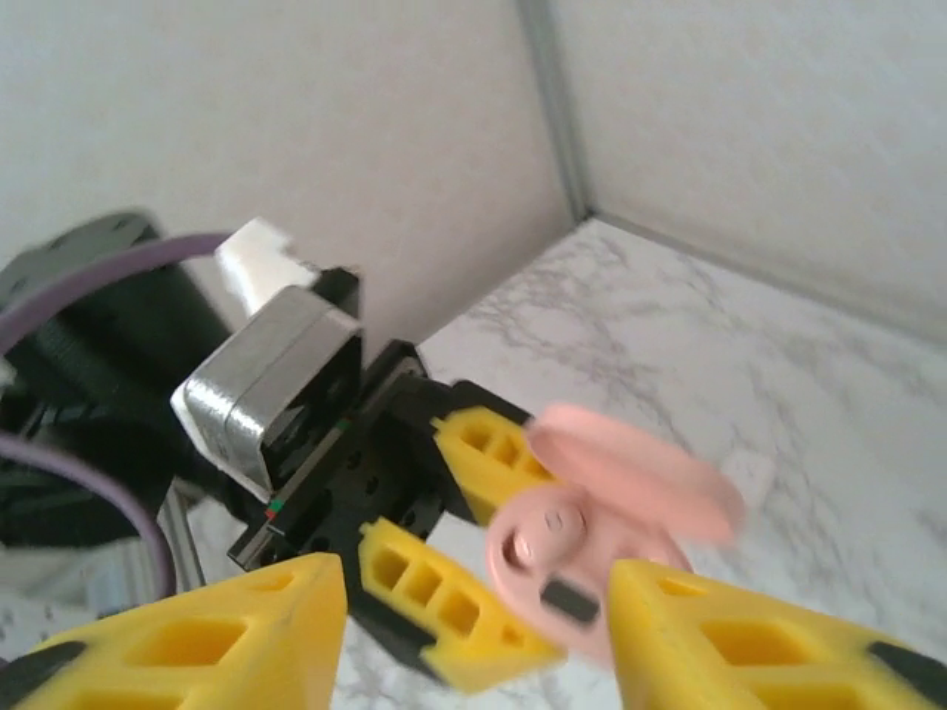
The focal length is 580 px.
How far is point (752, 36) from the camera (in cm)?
53.6
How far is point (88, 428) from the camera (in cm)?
22.0
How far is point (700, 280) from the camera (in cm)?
72.1
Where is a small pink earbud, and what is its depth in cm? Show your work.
Position in the image: (551, 533)
Edges: (514, 546), (585, 527)
Size in pixels = √((585 - 514)² + (546 - 527)²) = 73 px
Actual size ≈ 2.1 cm
Depth = focal length · actual size / size in pixels = 580 · 2.1 / 73 = 16.7 cm
